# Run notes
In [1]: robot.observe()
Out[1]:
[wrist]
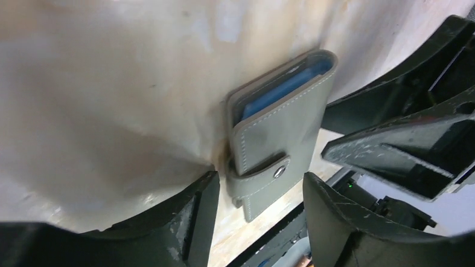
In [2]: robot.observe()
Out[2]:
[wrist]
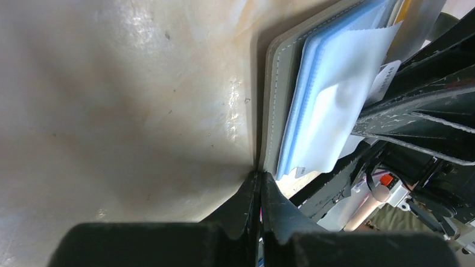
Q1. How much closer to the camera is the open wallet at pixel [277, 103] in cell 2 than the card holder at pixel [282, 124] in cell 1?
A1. 1.2 in.

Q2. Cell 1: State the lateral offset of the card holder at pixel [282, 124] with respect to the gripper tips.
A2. Right by 0.5 in.

